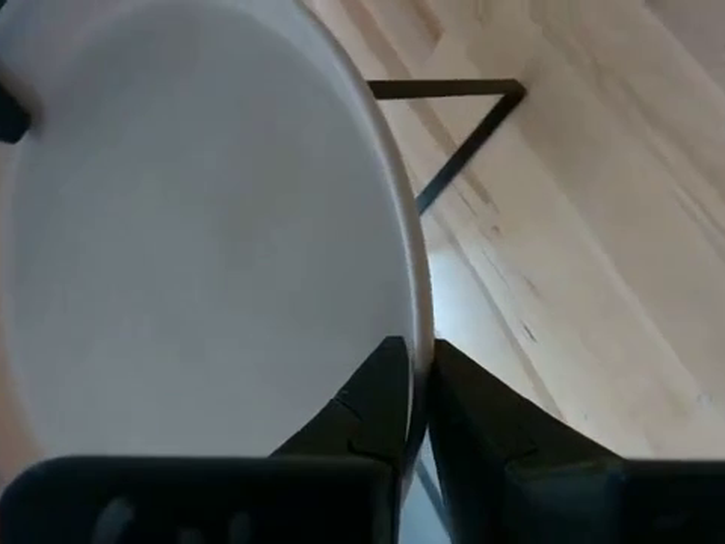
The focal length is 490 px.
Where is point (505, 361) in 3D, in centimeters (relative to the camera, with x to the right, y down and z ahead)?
(10.3, 6.5, 34.8)

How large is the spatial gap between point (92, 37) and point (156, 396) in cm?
10.6

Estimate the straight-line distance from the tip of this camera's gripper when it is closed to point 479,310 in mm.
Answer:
260

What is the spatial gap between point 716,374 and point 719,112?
128 mm

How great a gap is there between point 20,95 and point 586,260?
0.28m

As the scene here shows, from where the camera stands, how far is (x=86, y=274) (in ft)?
0.53

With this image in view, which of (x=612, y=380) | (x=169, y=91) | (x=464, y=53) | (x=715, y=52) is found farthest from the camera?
(x=464, y=53)

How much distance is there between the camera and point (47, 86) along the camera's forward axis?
0.15m

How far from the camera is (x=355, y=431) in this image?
2.54 inches

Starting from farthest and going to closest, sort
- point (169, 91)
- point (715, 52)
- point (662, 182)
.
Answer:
1. point (662, 182)
2. point (715, 52)
3. point (169, 91)

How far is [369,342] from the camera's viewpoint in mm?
113

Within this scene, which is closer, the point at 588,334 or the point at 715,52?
the point at 715,52

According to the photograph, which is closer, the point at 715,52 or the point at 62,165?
the point at 62,165

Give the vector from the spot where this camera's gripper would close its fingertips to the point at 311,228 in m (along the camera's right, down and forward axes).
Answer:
(-0.025, -0.030, 0.008)

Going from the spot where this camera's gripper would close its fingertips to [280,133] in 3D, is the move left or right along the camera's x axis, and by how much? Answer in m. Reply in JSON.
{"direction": "left", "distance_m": 0.032}

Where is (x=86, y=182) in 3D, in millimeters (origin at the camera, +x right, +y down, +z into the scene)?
(-89, -29, 159)

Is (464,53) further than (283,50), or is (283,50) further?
(464,53)

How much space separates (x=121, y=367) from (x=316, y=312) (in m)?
0.08

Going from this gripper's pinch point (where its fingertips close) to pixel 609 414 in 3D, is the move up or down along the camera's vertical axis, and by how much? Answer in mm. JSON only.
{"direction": "down", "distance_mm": 67}

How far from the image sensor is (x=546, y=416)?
6.8 centimetres

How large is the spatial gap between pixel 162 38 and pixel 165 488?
0.13 meters

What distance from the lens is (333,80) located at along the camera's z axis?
9.8 cm

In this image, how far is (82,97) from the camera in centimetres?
15.0

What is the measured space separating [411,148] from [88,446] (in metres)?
0.29

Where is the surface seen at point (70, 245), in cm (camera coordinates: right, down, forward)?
(-9.7, -0.9, 16.5)

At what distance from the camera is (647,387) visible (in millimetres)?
271

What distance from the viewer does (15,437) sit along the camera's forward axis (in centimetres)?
16.9
